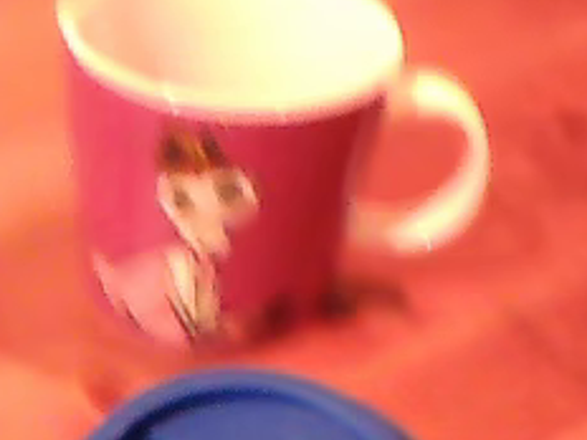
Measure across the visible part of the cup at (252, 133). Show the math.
Physical size ≈ 10.0 cm
Edges: (75, 153), (477, 108)
Apparent size = √((477 - 75)² + (153 - 108)²) = 405 px
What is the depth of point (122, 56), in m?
0.299
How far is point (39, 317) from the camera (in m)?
0.306
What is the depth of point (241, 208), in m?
0.262
